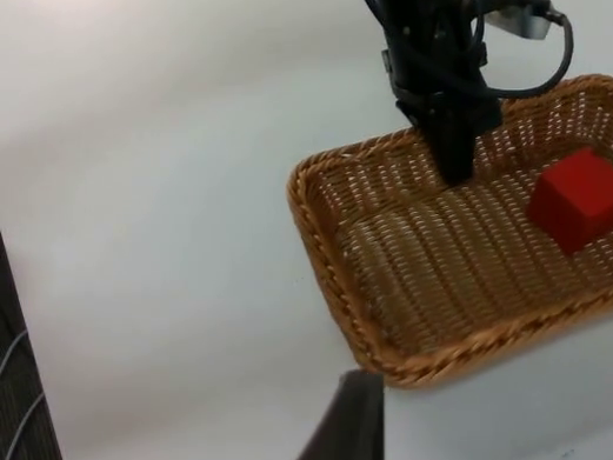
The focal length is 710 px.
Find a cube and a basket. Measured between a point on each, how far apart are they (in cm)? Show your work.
Cube: pixel (579, 197), depth ≈ 55.7 cm
Basket: pixel (388, 358), depth ≈ 46.4 cm
Gap across the image ≈ 18.4 cm
Depth gap = 55.7 − 46.4 = 9.3 cm
Distance = √(gap across the image² + depth gap²) = √(18.4² + 9.3²) = 20.6 cm
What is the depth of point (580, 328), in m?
0.569
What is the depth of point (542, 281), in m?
0.574
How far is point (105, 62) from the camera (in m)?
0.686
